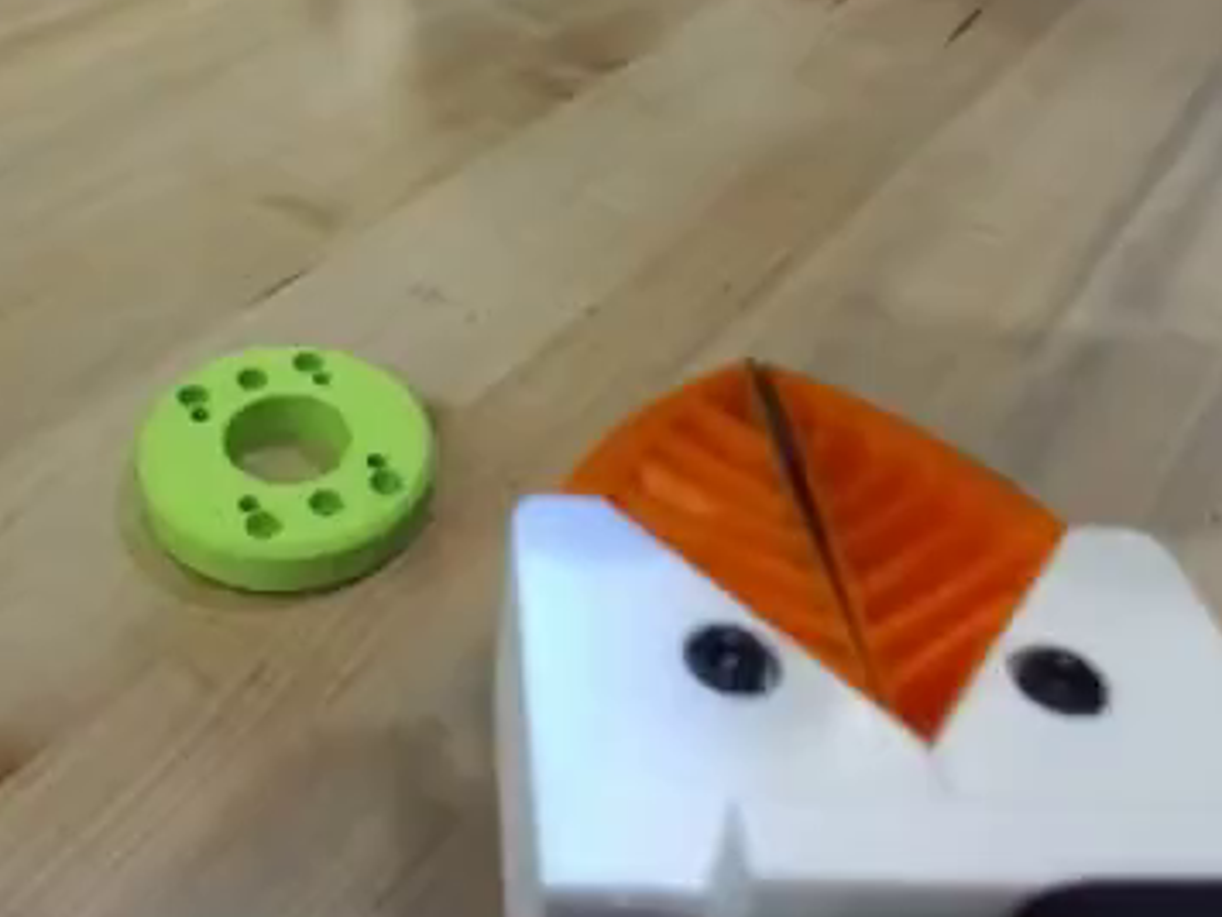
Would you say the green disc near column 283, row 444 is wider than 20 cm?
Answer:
No
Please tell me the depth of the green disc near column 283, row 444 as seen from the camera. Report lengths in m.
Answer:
0.399
